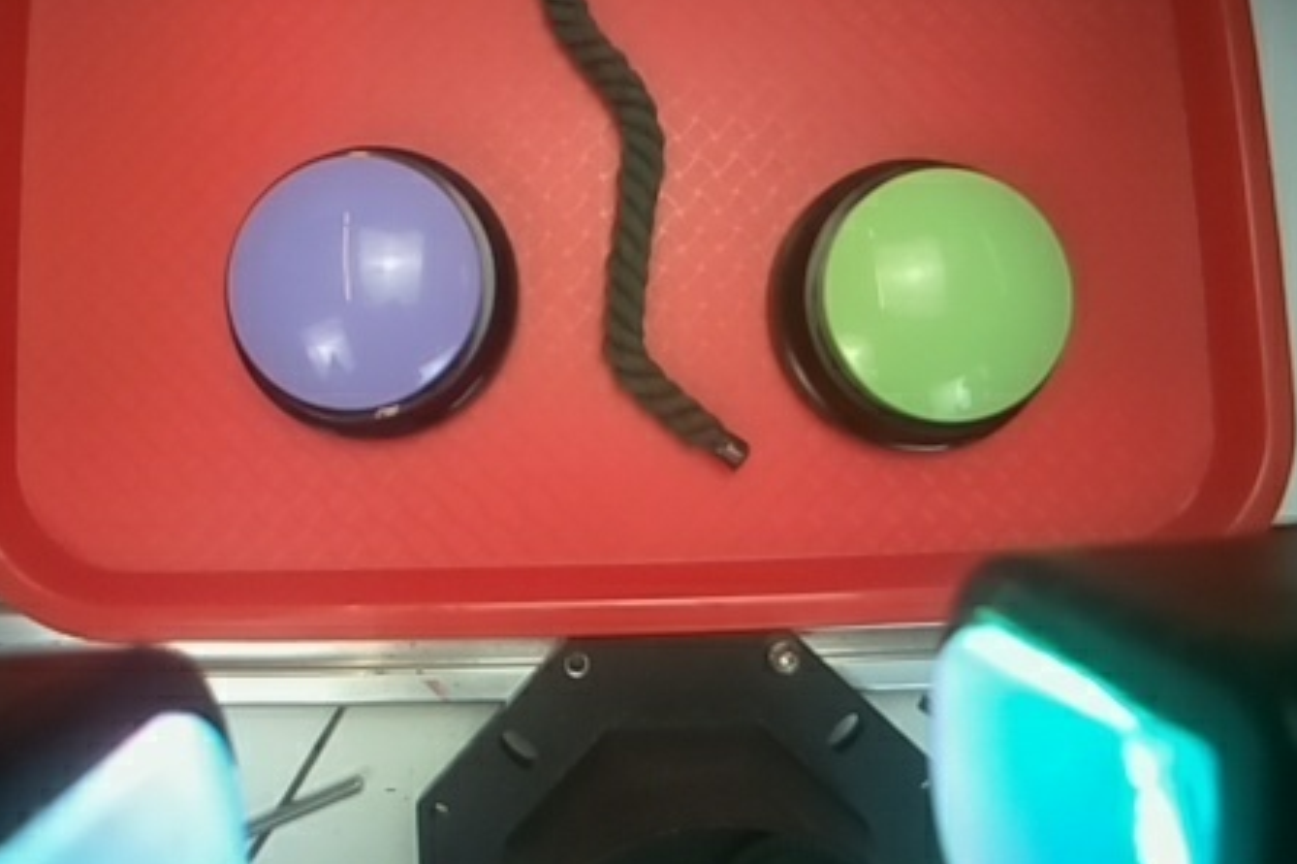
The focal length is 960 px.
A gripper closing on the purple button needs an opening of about 81mm.
